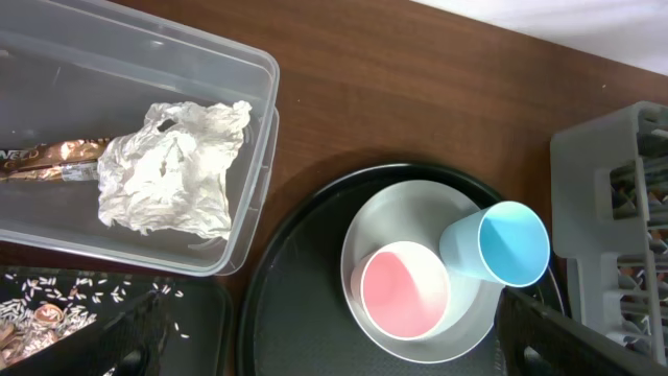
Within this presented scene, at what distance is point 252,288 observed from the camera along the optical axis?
12.75 inches

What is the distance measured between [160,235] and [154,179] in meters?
0.065

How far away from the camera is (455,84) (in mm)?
448

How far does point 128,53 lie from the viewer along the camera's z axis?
0.325 metres

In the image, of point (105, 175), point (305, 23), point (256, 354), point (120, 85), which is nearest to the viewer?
point (105, 175)

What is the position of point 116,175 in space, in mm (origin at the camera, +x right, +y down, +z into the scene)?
(-187, -11, 287)

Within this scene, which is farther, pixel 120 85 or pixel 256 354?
pixel 120 85

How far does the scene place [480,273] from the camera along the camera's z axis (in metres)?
0.326

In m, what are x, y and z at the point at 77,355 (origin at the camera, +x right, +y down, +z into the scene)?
(-0.048, 0.031, 0.063)

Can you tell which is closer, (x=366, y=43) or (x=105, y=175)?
(x=105, y=175)

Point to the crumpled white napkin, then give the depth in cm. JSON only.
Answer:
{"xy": [171, 171], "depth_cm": 29.3}

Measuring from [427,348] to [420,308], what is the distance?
98 millimetres

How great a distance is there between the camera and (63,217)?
308 millimetres

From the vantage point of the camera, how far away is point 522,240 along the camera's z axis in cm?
33.7

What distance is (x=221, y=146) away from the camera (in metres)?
0.330

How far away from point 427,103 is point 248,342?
13.40 inches

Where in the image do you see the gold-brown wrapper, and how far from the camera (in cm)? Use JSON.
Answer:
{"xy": [47, 158], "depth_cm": 29.4}

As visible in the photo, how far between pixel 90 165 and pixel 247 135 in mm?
144

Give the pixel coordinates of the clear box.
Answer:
[261,136]

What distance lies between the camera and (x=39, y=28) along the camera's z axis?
31.4 centimetres
